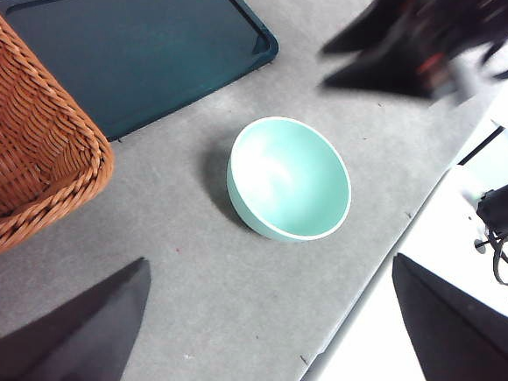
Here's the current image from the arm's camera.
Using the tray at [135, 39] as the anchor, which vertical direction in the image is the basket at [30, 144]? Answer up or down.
Down
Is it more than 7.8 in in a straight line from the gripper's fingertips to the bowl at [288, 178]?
Yes
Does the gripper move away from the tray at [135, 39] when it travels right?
Yes
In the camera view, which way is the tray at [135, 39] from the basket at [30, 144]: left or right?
Right
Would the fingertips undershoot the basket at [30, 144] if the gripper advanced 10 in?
No
